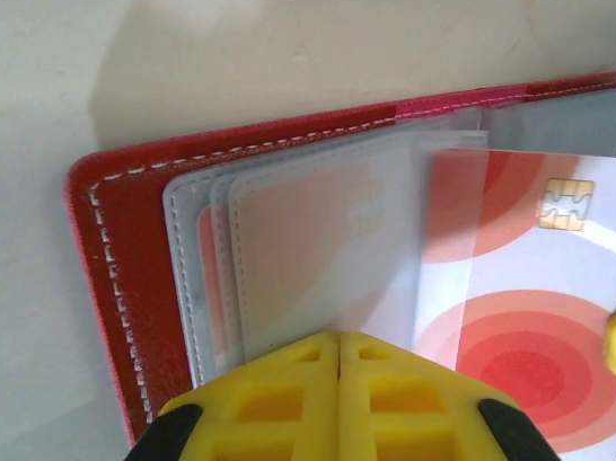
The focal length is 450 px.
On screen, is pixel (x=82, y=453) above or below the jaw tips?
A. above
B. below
B

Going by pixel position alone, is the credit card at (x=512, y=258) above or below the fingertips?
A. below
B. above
B

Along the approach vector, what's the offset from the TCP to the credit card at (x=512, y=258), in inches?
0.5 in

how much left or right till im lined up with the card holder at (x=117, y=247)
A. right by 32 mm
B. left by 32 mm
B

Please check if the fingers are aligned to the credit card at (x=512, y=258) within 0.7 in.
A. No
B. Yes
A

